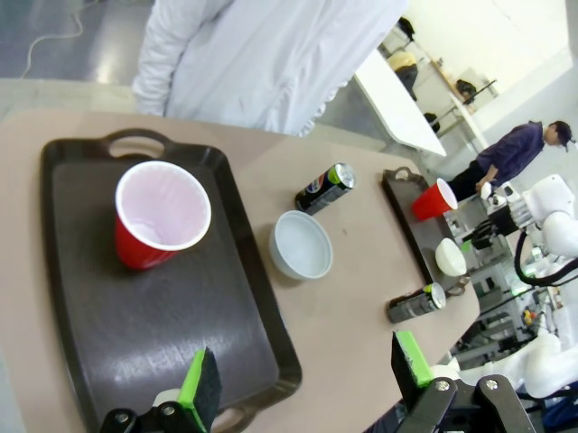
To centre the cup, which direction would be productive to pan, right or left? -> left
To drag the cup toward the centre of the photo, which way should it be pulled, right or left? -> right
